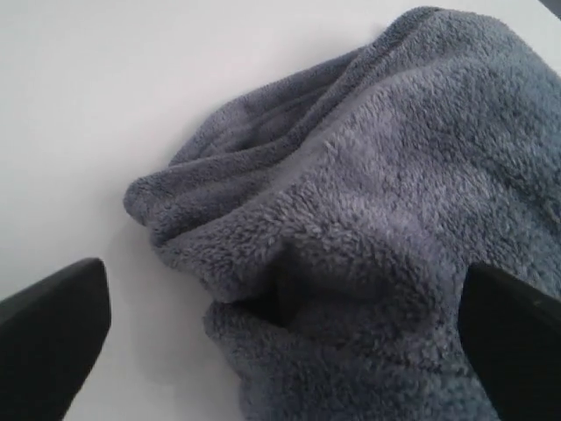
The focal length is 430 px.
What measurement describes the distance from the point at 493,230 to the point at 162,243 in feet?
0.453

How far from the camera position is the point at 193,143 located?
0.838 ft

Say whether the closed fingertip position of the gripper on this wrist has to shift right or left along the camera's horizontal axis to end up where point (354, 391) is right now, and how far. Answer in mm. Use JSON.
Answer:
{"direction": "right", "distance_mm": 22}

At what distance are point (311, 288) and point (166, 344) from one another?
10.0cm

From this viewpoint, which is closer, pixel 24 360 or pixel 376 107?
pixel 24 360

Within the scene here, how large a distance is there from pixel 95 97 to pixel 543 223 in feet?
0.844

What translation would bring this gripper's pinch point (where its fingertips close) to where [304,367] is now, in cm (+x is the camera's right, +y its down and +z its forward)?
(0.7, 2.6, 2.8)

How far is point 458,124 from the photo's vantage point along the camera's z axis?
170 mm

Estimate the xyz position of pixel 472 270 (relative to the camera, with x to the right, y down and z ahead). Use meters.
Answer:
(0.050, 0.020, 0.114)

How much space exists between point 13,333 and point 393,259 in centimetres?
10.6

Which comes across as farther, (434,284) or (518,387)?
(434,284)

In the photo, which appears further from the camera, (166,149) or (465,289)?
(166,149)

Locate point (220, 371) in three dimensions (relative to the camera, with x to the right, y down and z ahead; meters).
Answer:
(-0.030, 0.091, 0.222)

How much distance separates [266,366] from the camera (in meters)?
0.158

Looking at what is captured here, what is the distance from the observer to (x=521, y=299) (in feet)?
0.310

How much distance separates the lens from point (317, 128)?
226mm

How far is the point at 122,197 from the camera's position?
25.5 centimetres

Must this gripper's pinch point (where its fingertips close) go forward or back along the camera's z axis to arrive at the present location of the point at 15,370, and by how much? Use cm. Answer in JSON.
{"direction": "back", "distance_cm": 3.8}

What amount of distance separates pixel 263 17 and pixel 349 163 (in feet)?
0.662

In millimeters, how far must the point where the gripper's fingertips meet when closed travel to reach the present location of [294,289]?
57

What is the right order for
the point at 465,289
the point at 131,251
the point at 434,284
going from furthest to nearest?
the point at 131,251 → the point at 434,284 → the point at 465,289

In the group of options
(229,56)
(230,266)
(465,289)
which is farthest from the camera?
(229,56)

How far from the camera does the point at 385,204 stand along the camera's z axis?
15.6cm

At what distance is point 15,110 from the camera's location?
273 millimetres

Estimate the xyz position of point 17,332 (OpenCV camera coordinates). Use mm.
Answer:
(-50, 26, 82)

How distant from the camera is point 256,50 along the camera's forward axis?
307 millimetres

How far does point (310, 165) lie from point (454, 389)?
8.8 cm
